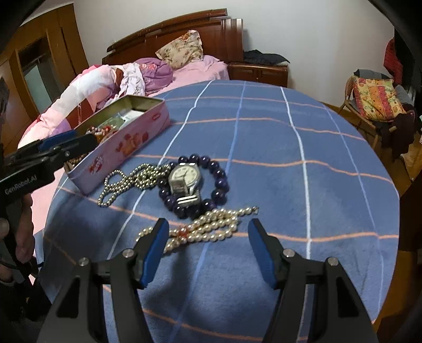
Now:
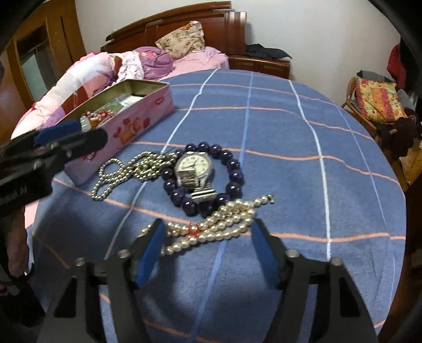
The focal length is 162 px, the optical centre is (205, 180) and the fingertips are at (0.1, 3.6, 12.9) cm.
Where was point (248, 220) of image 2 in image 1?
[232, 226]
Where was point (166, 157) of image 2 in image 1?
[162, 168]
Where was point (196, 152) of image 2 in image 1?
[187, 164]
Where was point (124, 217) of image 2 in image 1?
[126, 221]
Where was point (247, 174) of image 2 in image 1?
[231, 181]
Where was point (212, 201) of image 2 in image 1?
[199, 205]
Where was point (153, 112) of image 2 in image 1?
[150, 127]
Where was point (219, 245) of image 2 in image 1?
[204, 244]
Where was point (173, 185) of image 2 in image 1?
[167, 192]
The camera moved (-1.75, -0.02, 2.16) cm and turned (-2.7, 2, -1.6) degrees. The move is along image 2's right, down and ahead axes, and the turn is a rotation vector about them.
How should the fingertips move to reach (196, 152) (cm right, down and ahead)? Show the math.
Same point in image 1: (187, 164)
Lens distortion: small
Corrected for the turn = (187, 164) rotated by (2.7, -2, 1.6) degrees = (182, 156)
Parallax in x = 182 − 196 = -14 px
Pixels from centre = 182 − 205 = -23 px
Depth = (focal length × move right − pixels from centre × move ahead) / parallax = (162 × (-1.75) − (-23) × 2.16) / (-14) = (-283.5 − (-49.68)) / (-14) = -233.82 / (-14) = 16.7 cm
Right of the camera = (x − centre x) × depth / focal length = (196 − 205) × 16.7 / 162 = -0.9 cm
Down from the camera = (y − centre y) × depth / focal length = (152 − 180) × 16.7 / 162 = -2.9 cm
From the fingertips = (right, down, depth) − fingertips = (-0.9, -2.9, 16.7) − (0.1, 3.6, 12.9) = (-1.0, -6.5, 3.8) cm
Would the fingertips close on that exact spot? no
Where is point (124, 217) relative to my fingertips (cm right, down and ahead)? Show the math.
Same point in image 1: (126, 221)
Lens distortion: too large to triangulate
Depth ≈ 13.7 cm
Right of the camera ≈ -7.7 cm
Down from the camera ≈ 3.5 cm
From the fingertips = (right, down, depth) − fingertips = (-7.7, 3.5, 13.7) − (0.1, 3.6, 12.9) = (-7.8, -0.1, 0.8) cm
Would the fingertips close on that exact spot? no
